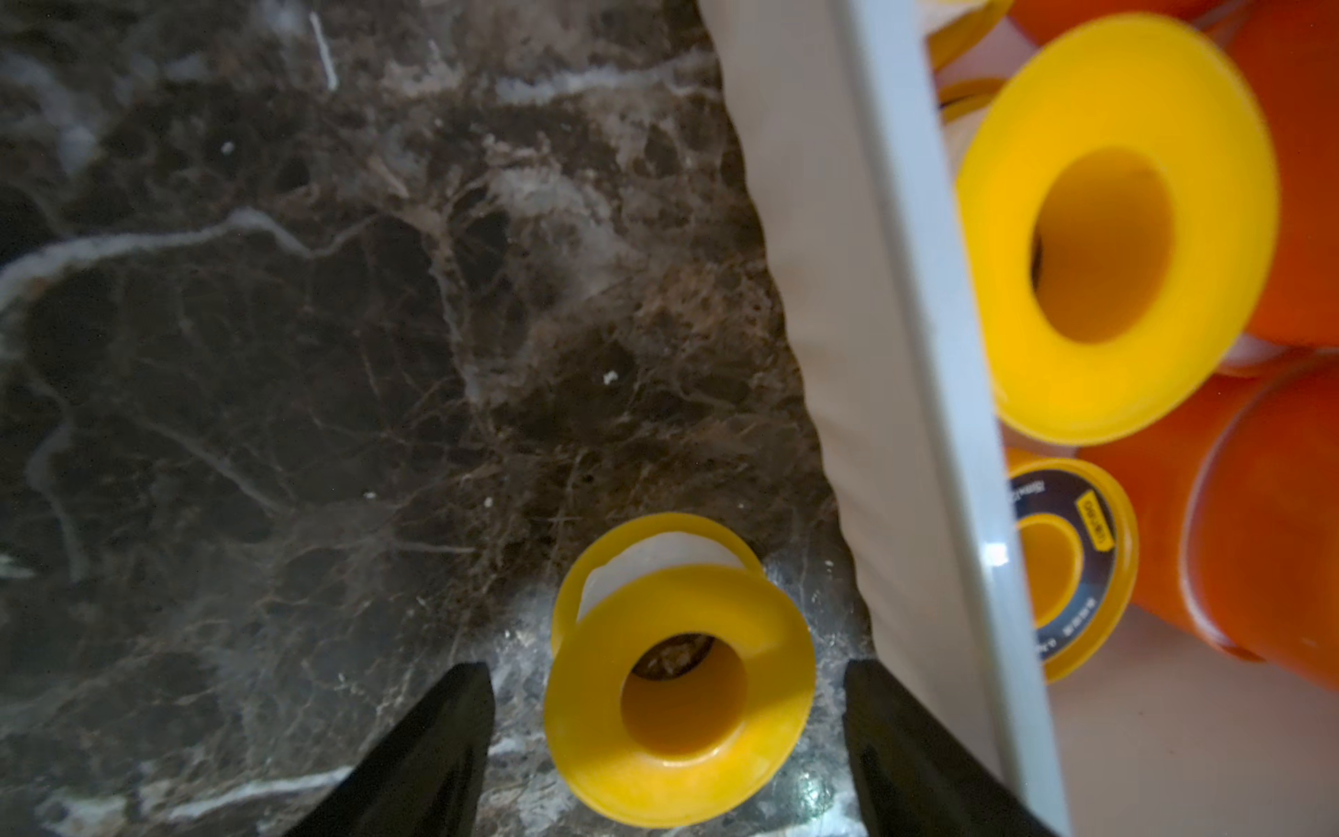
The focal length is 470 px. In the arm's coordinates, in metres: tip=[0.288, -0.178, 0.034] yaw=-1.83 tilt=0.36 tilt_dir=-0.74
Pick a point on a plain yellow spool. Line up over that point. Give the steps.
Plain yellow spool: pixel (662, 751)
Going straight down, the gripper lands at: (647, 613)
Gap right in the image ≈ 0.000 m
Gap up in the image ≈ -0.016 m
Image right, in the arm's axes = (cos(yaw), sin(yaw)) = (cos(-1.83), sin(-1.83)) = (-0.256, -0.967)
Image up, in the arm's axes = (-sin(yaw), cos(yaw)) = (0.967, -0.256)
Move = gap right × image right + gap up × image up = 0.000 × (-0.256, -0.967) + (-0.016) × (0.967, -0.256) = (-0.015, 0.004) m
New position = tip + move = (0.288, -0.178) + (-0.015, 0.004) = (0.273, -0.174) m
Length of the move = √((-0.015)² + 0.004²) = 0.016 m
Lined up to begin with (within 0.02 m)? 0.016 < 0.02, so yes
